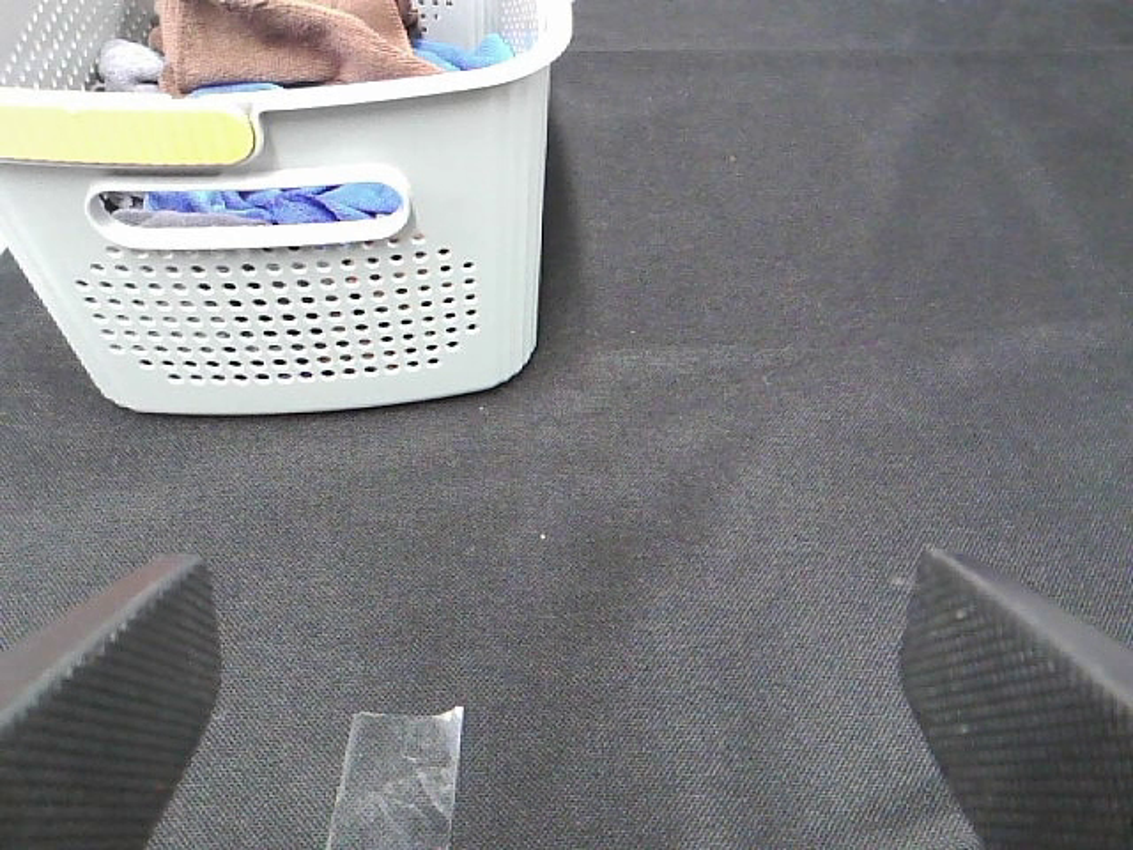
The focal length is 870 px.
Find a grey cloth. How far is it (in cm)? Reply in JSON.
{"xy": [126, 66], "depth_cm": 48.9}
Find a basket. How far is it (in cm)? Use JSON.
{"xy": [303, 303], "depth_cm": 37.8}
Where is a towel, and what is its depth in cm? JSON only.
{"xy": [292, 41], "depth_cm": 45.4}
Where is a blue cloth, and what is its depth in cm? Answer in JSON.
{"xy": [266, 202], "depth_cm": 42.2}
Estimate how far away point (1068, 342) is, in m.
0.48
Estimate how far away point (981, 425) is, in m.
0.44
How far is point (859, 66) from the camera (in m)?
0.68
